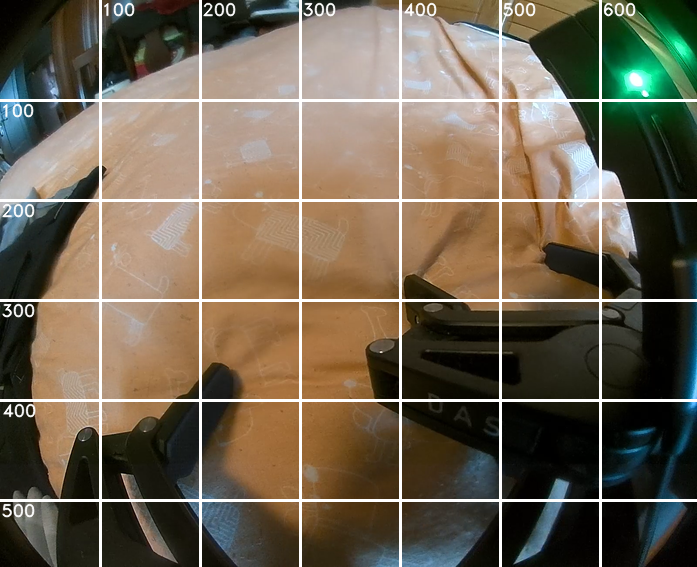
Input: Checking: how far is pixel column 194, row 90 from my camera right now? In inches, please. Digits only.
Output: 7.8
